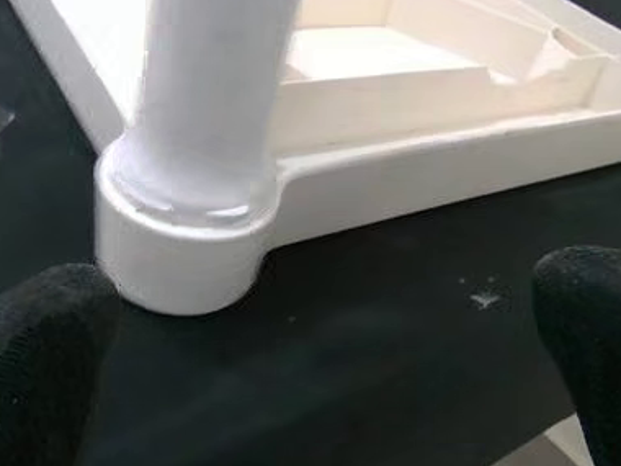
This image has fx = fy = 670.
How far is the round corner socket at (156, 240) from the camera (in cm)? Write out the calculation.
Actual size ≈ 5.1 cm
Endpoints: (97, 223), (257, 269)
Size in the image = √((257 − 97)² + (269 − 223)²) = 166 px
Depth = focal length × actual size ÷ size in the image = 670 × 5.1 ÷ 166 = 20.6 cm
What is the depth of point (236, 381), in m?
0.202
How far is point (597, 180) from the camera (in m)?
0.345
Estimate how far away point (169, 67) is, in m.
0.176
